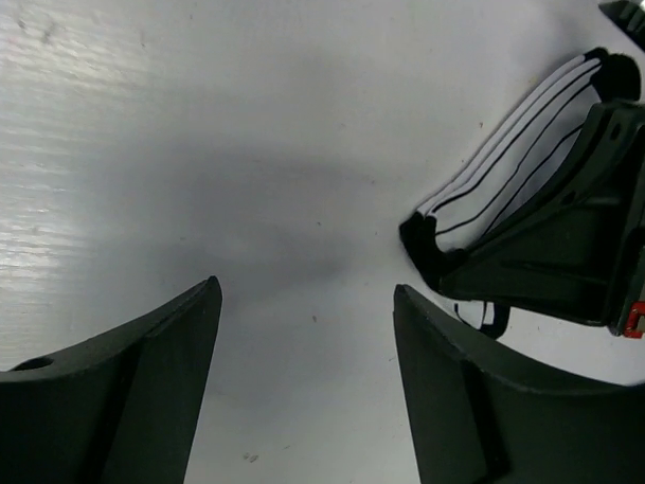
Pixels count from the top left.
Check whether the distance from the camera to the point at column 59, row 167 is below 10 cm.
no

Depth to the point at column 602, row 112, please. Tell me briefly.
19.2 cm, roughly.

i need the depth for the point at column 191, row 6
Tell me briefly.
16.0 cm or so.

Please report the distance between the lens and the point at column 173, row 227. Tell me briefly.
17.7 cm or so.

